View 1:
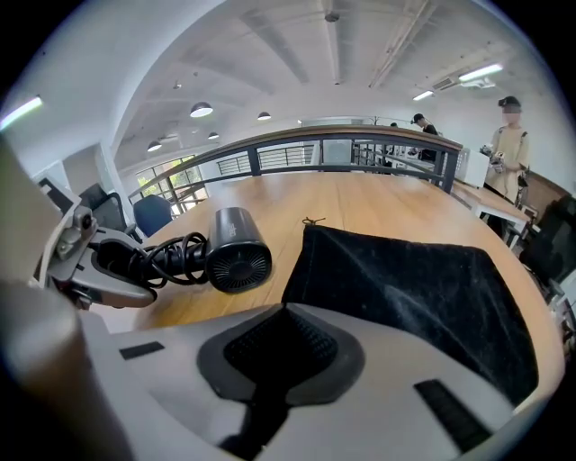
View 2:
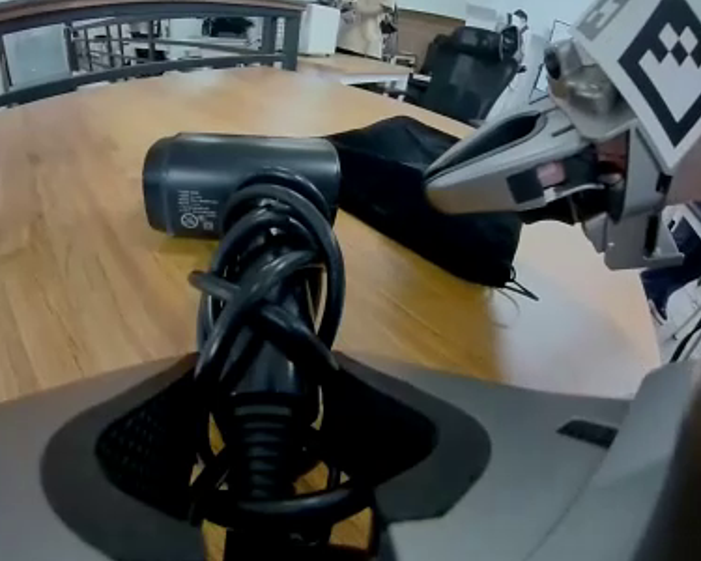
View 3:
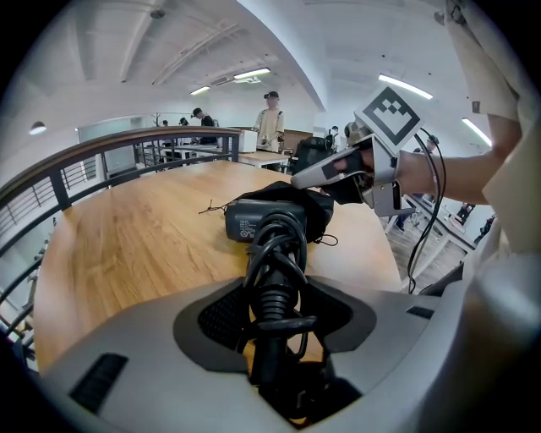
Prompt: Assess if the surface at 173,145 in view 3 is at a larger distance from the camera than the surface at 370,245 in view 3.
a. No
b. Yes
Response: b

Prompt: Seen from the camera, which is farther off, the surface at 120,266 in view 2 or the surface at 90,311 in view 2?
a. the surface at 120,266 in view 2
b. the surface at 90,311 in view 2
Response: a

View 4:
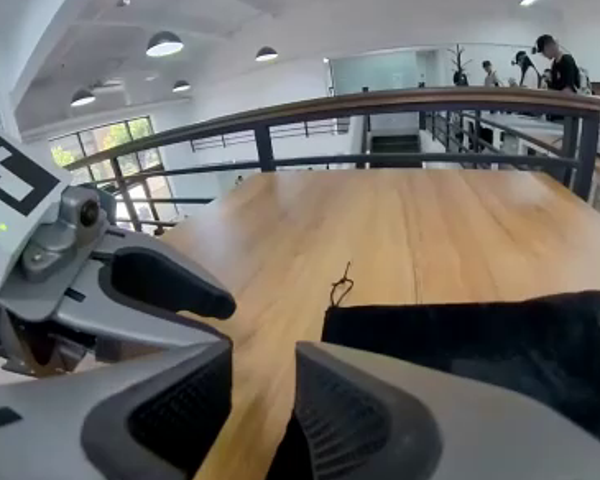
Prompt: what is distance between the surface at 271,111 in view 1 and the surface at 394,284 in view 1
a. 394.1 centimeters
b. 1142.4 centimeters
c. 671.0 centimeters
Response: c

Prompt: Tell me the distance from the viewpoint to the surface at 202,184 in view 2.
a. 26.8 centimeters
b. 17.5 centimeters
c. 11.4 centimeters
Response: c

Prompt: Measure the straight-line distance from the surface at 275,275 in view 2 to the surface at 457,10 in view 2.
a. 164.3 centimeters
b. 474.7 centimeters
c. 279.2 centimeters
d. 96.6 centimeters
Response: b

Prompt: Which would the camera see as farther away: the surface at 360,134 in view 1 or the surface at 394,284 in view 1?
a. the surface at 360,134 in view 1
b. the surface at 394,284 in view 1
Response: a

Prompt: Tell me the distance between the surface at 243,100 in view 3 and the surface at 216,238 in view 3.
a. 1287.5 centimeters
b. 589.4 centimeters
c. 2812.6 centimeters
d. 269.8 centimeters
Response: b

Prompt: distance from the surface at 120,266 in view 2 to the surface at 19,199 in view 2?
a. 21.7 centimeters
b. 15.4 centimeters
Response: b

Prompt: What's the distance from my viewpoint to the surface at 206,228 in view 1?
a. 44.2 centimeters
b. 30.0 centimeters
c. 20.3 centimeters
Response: b

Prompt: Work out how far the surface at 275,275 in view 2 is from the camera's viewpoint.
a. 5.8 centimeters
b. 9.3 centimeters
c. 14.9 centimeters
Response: b

